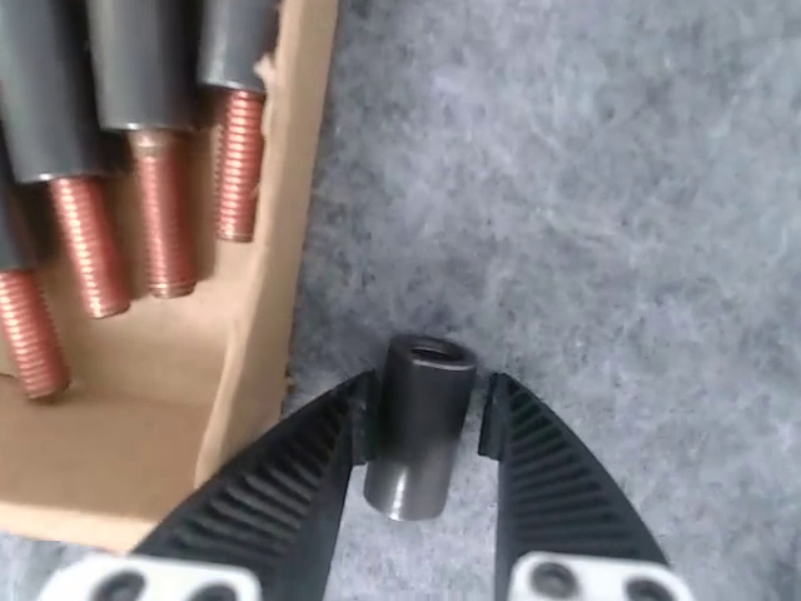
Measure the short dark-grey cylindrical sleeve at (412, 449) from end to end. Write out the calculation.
Actual size ~ 3.9 cm
Opposite edges: (397, 518), (437, 339)
Apparent size = sqrt((437 - 397)**2 + (518 - 339)**2) = 183 px
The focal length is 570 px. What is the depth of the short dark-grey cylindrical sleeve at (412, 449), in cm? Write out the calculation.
Depth = focal length * actual size / apparent size = 570 * 3.9 / 183 = 12.1 cm
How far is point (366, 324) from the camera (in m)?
0.133
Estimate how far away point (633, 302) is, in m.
0.127
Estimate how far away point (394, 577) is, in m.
0.145
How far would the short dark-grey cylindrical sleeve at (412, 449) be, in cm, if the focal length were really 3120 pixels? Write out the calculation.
Depth = focal length * actual size / apparent size = 3120 * 3.9 / 183 = 66.5 cm
